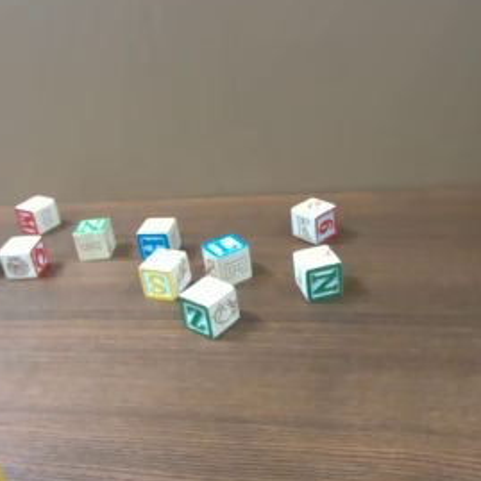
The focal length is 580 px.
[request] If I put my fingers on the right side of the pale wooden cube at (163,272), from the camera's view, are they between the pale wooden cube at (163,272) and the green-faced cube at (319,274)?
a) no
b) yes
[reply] b
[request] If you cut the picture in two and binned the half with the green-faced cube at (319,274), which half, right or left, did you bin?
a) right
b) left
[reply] a
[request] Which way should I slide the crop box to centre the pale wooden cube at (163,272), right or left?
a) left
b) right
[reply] a
